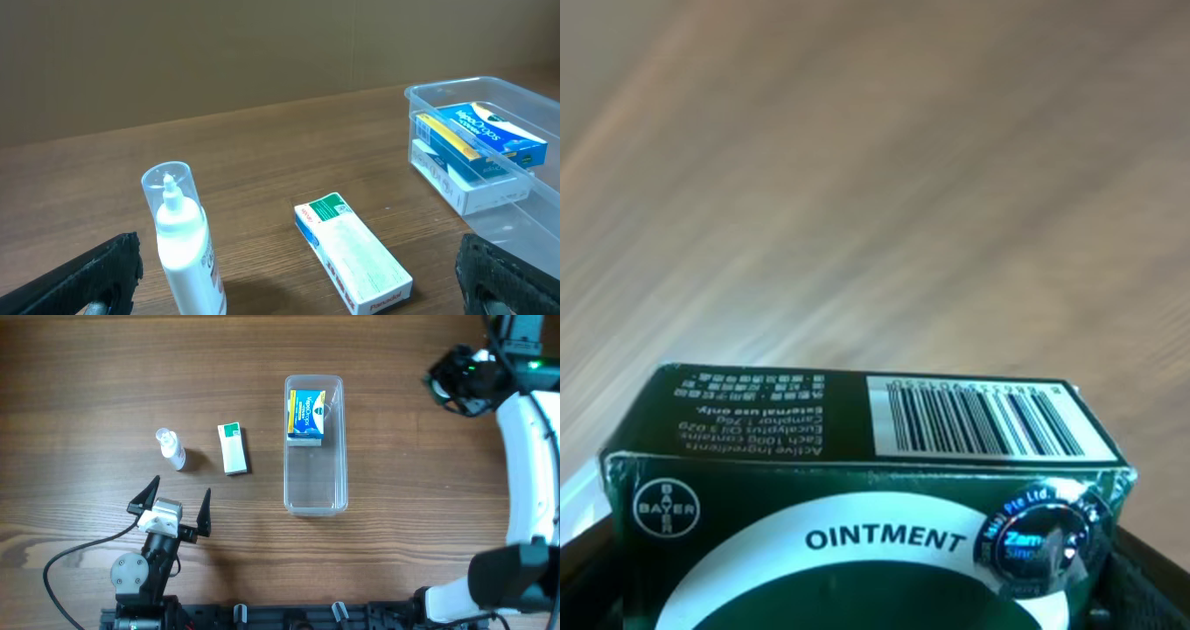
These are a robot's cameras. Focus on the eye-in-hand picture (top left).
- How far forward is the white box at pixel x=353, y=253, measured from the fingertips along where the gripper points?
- 13.3 centimetres.
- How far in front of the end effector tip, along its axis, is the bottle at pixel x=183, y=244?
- 7.7 centimetres.
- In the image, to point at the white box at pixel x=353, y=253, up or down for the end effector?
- Down.
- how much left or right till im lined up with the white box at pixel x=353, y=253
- Right 4.5 centimetres.
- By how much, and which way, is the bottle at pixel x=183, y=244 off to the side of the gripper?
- Left 6.9 centimetres.
